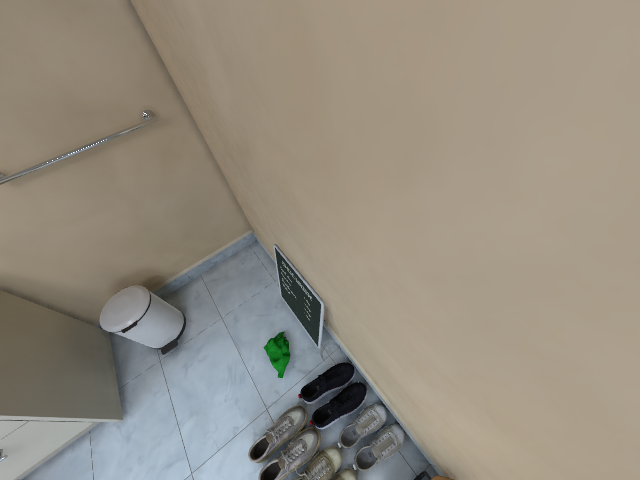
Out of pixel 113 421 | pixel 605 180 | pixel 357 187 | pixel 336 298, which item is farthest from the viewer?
pixel 113 421

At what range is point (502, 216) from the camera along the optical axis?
18.3 centimetres

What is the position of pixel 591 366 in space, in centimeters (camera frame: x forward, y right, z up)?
(19.1, 21.1, -9.8)

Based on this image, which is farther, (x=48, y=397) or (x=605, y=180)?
(x=48, y=397)

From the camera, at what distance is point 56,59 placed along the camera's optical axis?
83.7 centimetres

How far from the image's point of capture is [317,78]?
268mm

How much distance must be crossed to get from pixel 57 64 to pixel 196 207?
0.76m

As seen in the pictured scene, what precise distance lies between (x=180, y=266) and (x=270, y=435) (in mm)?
1142

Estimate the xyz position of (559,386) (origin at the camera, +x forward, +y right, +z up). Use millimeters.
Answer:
(229, 223, -137)

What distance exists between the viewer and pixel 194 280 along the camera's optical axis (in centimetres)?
176.1

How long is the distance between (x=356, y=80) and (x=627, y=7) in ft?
0.54

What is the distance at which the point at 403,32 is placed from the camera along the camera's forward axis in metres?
0.17

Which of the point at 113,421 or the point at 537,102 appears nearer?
the point at 537,102

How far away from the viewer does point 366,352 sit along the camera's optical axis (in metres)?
0.90

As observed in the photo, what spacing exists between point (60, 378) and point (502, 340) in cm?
169.9

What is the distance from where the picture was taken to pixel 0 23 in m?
0.74

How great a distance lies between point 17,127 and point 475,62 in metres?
1.41

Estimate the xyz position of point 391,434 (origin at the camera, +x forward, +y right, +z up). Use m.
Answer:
(1.069, 0.311, -0.846)

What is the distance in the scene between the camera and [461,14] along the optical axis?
13.7 centimetres

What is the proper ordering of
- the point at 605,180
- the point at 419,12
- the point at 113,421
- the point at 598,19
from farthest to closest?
the point at 113,421 → the point at 419,12 → the point at 605,180 → the point at 598,19

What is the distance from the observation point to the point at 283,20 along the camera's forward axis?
0.26m

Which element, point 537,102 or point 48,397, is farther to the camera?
point 48,397

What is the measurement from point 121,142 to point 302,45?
1.20m
